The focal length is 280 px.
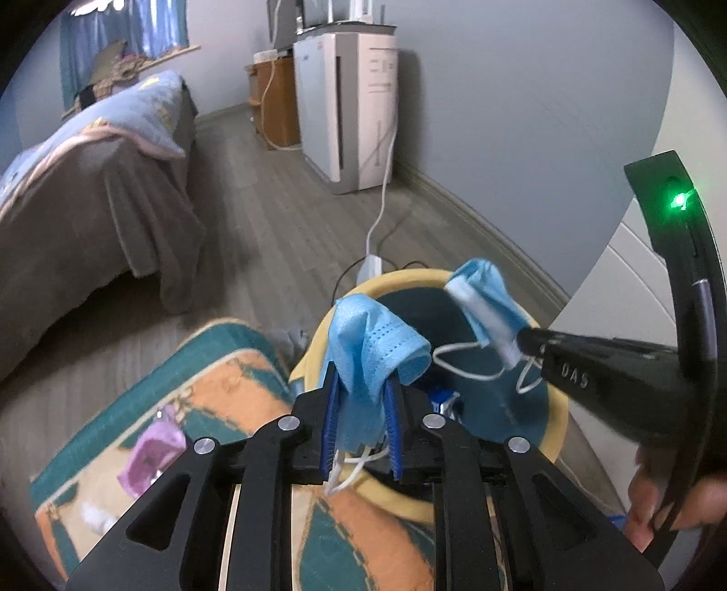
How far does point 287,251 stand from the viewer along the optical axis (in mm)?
733

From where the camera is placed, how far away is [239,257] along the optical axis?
720mm

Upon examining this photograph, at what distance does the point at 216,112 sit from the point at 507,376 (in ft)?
10.538

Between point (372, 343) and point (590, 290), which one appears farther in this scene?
point (590, 290)

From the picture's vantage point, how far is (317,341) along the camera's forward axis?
239 mm

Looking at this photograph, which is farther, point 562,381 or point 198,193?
point 198,193

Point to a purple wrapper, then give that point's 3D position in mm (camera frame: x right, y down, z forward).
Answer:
(154, 447), at (-198, 139, 181)

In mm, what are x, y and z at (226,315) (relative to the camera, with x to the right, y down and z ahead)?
(-321, 35, 596)

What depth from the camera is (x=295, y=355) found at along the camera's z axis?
0.503 meters

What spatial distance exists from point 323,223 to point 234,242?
0.278 m

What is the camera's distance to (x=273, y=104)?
107.4cm

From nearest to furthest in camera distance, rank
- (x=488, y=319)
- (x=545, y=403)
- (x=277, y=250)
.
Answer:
(x=488, y=319) < (x=545, y=403) < (x=277, y=250)

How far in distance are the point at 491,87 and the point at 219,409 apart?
80.1cm

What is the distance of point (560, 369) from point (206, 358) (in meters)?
0.307

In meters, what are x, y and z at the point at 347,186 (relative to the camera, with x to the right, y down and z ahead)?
(-0.056, -0.393, 0.909)

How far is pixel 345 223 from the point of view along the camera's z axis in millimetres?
810

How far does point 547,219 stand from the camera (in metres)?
0.523

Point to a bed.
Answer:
(91,195)

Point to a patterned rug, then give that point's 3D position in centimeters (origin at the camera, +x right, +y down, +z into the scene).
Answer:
[213,409], at (-14.8, 10.7, 23.1)

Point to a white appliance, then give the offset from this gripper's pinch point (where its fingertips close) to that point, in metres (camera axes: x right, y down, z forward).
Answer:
[350,108], offset (-0.040, -0.609, 0.568)

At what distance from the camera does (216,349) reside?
274 mm
